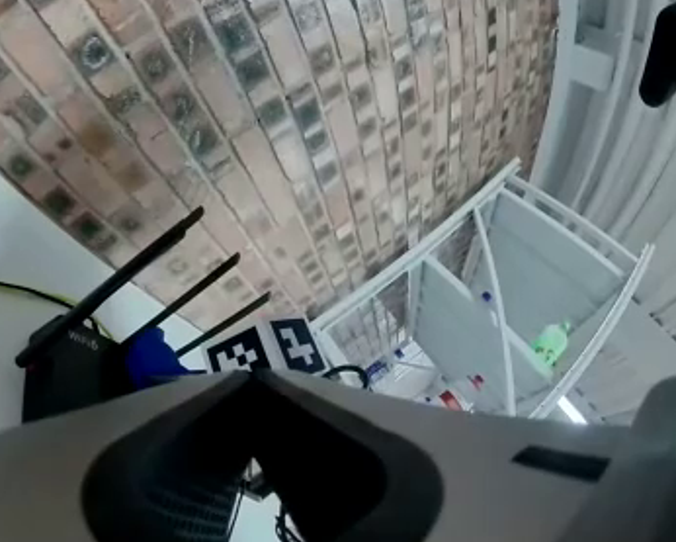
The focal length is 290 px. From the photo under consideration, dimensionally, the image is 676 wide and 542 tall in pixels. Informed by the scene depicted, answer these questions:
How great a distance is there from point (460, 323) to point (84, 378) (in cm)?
113.6

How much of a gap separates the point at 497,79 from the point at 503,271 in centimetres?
91.9

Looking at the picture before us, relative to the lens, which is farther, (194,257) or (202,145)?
(194,257)

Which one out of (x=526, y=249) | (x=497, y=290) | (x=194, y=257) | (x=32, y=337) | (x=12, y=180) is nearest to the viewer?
(x=32, y=337)

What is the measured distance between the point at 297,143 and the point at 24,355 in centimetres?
51.4

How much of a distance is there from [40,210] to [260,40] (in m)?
0.43

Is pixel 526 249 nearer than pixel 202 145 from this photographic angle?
No

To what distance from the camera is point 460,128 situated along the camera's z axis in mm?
818

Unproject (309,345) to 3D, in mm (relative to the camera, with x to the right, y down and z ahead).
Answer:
(-23, 65, 262)

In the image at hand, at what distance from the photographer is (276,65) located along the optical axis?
1.272 feet

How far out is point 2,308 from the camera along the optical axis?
176mm

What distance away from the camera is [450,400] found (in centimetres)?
100.1

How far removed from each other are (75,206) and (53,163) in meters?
0.08

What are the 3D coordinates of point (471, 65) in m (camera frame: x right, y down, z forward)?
(0.387, -0.516, 0.678)

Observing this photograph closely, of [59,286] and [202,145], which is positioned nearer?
[59,286]

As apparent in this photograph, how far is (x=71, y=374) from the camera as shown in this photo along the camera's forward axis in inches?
7.76

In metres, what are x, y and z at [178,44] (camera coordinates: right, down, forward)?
(-0.196, -0.301, 0.280)

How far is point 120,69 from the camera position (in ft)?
0.83

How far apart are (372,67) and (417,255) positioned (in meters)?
0.64

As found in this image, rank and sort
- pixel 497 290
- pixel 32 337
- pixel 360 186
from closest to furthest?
pixel 32 337
pixel 360 186
pixel 497 290

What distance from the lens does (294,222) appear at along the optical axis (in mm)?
647

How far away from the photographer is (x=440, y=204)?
1.03 metres

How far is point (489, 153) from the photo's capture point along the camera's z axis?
3.410 ft
